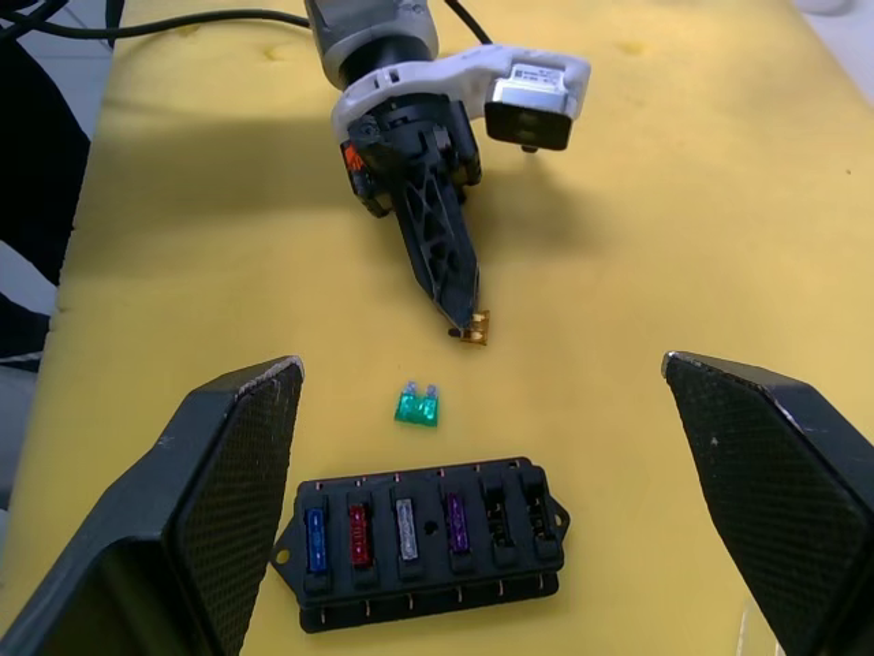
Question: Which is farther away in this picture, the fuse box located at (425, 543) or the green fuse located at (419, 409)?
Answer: The green fuse.

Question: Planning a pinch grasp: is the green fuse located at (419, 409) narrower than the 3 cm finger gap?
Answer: Yes.

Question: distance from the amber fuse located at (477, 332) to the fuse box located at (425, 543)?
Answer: 10.1 cm.

